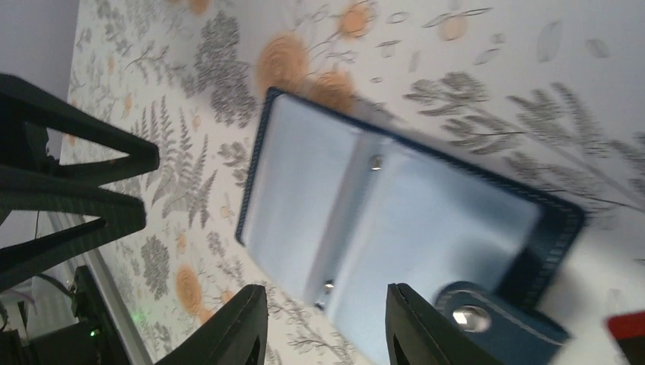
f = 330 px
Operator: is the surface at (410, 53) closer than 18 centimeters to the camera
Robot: Yes.
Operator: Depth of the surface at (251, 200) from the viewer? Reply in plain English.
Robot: The estimated depth of the surface at (251, 200) from the camera is 0.197 meters.
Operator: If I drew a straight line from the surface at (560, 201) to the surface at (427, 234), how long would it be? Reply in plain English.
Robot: The distance of the surface at (560, 201) from the surface at (427, 234) is about 0.046 meters.
